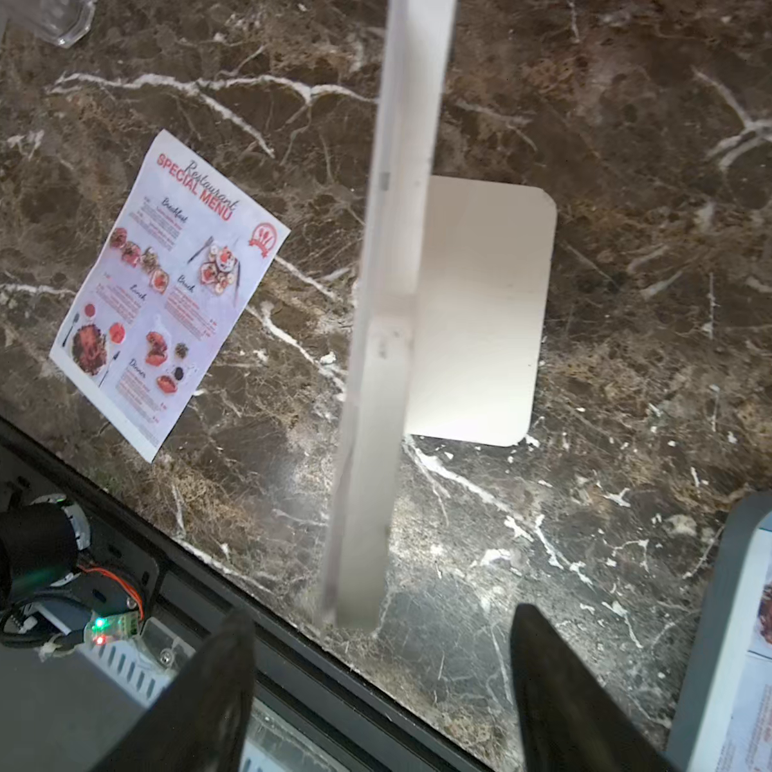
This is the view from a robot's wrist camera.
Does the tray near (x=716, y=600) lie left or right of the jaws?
Right
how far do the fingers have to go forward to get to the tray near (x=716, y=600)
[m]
0.099m
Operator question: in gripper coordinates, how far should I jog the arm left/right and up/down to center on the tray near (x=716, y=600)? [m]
0.179m right, 0.114m down
